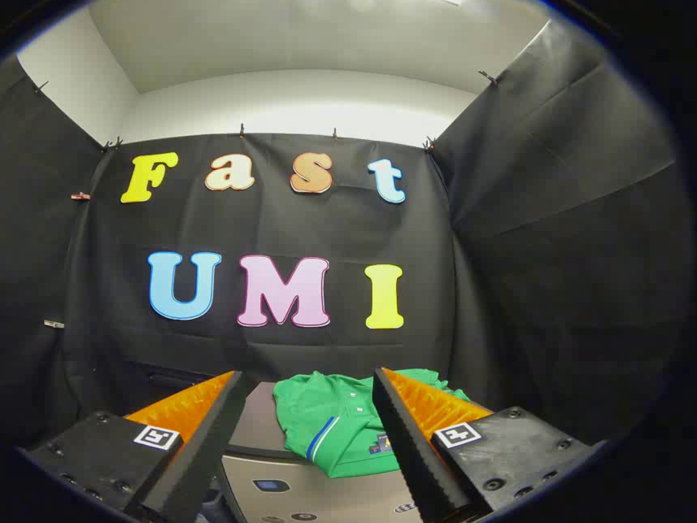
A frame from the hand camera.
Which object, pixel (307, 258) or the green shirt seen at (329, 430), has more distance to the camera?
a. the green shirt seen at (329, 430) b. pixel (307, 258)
b
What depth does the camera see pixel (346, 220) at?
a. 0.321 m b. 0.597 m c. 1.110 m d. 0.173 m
c
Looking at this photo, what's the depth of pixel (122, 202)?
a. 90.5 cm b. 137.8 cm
a
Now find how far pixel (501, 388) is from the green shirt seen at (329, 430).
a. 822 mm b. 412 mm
a
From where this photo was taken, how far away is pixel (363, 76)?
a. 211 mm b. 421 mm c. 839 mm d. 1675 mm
d
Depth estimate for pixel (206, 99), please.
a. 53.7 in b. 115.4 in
a
